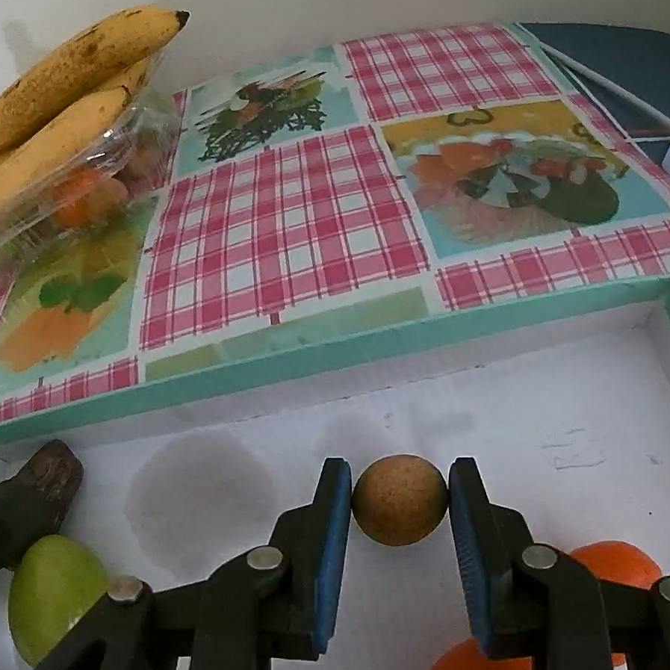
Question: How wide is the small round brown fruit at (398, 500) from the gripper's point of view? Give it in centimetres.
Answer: 2.6 cm

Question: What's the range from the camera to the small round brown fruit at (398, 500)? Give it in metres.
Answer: 0.112 m

